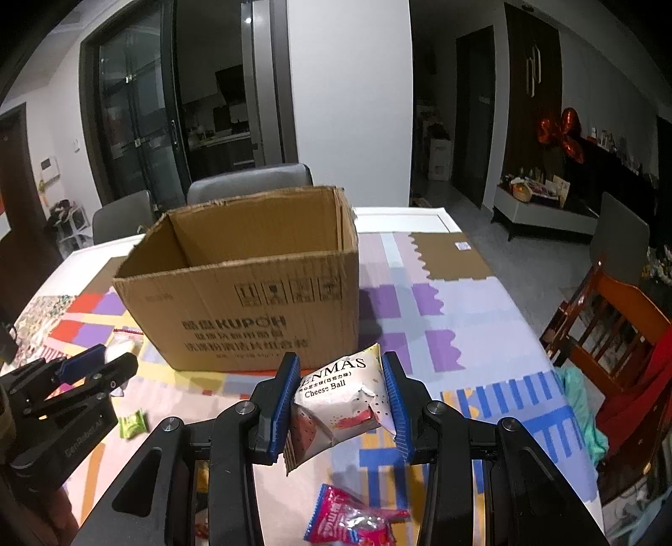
At what distance from the camera does pixel column 225, row 446 appear? I need it in cm.

5.5

At what distance from the camera does pixel column 408, row 417 appear? I need it in cm.

7.0

At what distance from the camera does pixel column 439, row 160 appear? I need it in cm.

297.6

At what distance from the camera does pixel column 292, row 206 appear? I need it in cm.

29.9

At what distance from the camera does pixel column 207, row 129 appear? I need it in cm.

292.0

At what distance from the camera does pixel column 378, row 389 appear? I need it in cm.

9.0

Tell me how far into the scene pixel column 499, row 286 sits, measured from the camera. I need it in cm.

36.8

Pixel column 292, row 206 from pixel column 225, row 446, distance? I need it in cm.

28.3

